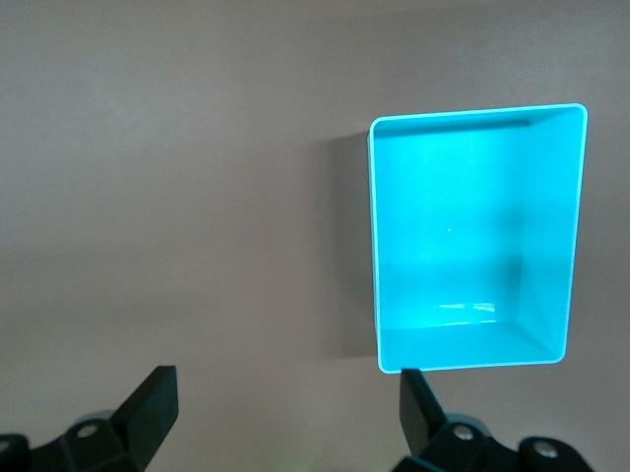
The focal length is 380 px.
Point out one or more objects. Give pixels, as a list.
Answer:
- empty bin (378, 247)

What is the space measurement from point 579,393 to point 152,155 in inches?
28.94

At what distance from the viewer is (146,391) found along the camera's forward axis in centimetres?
12.7

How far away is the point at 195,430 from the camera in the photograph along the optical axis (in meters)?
0.617

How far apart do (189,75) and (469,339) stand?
1.734 ft

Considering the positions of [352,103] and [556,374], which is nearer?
[352,103]

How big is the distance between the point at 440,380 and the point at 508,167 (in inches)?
13.12

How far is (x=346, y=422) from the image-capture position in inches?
24.03

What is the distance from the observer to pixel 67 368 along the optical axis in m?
0.597

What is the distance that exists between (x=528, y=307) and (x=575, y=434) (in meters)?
0.250

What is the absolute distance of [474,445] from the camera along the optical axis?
3.90 inches

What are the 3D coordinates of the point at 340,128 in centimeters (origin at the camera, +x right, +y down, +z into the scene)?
(3.1, -14.7, 51.3)

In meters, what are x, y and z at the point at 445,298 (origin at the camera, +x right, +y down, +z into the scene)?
(0.190, 0.091, 0.566)

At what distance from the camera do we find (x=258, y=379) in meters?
0.596

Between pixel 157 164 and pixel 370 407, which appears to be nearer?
pixel 157 164

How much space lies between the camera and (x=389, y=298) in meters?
0.568

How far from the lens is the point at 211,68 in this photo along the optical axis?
498mm
